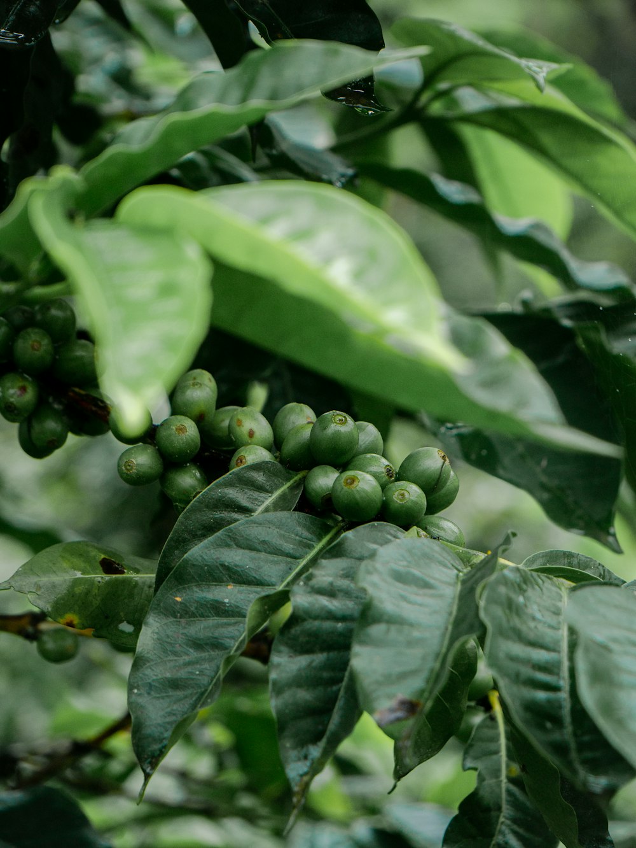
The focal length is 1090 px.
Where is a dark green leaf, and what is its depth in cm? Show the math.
Pixel: (320, 656)
Endpoints: (295, 801), (353, 529)
Span in the image = √((353 - 295)² + (801 - 529)²) = 278 px
Real span ≈ 6.7 cm
Depth = focal length · real span / span in the image = 1090 · 6.7 / 278 = 26.3 cm
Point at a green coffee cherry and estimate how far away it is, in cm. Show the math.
Pixel: (357, 496)
Endpoints: (336, 477), (377, 514)
Span in the image = √((377 - 336)² + (514 - 477)²) = 55 px
Real span ≈ 1.5 cm
Depth = focal length · real span / span in the image = 1090 · 1.5 / 55 = 29.7 cm
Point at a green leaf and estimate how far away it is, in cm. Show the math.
Pixel: (350, 303)
Endpoints: (147, 188), (615, 452)
Span in the image = √((615 - 147)² + (452 - 188)²) = 537 px
Real span ≈ 10.2 cm
Depth = focal length · real span / span in the image = 1090 · 10.2 / 537 = 20.7 cm
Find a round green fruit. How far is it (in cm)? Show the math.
Pixel: (334, 438)
Endpoints: (327, 465), (340, 412)
Span in the image = √((340 - 327)² + (465 - 412)²) = 55 px
Real span ≈ 1.5 cm
Depth = focal length · real span / span in the image = 1090 · 1.5 / 55 = 29.7 cm
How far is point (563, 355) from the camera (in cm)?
39.6
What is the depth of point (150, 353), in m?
0.194
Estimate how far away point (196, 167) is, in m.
0.380
